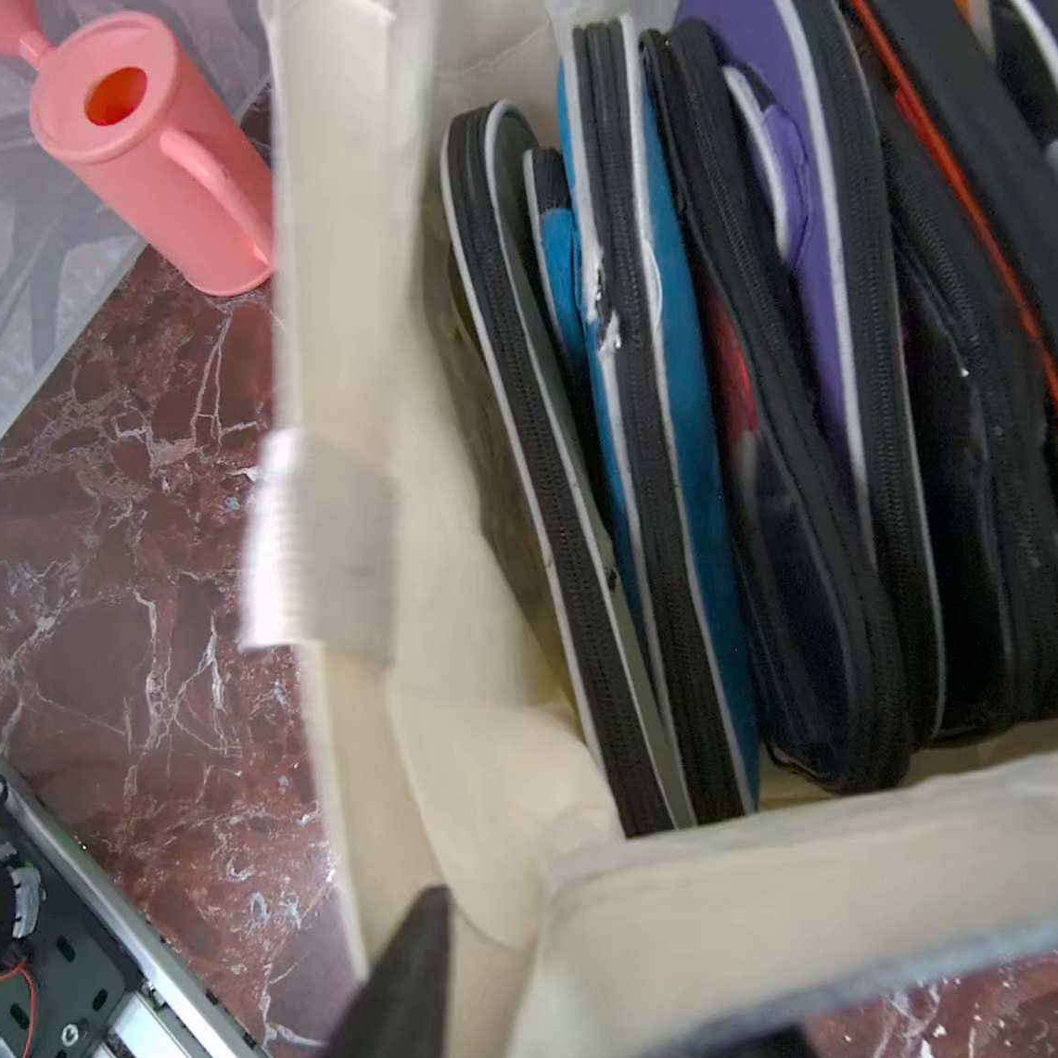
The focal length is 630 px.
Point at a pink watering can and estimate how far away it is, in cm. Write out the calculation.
Pixel: (133, 121)
Edges: (75, 173), (204, 80)
Size in the image = √((204 − 75)² + (173 − 80)²) = 159 px
True size ≈ 8.8 cm
Distance = focal length × true size / size in the image = 630 × 8.8 / 159 = 34.9 cm
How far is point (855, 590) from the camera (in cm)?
16.1
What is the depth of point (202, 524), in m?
0.41
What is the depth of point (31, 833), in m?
0.38
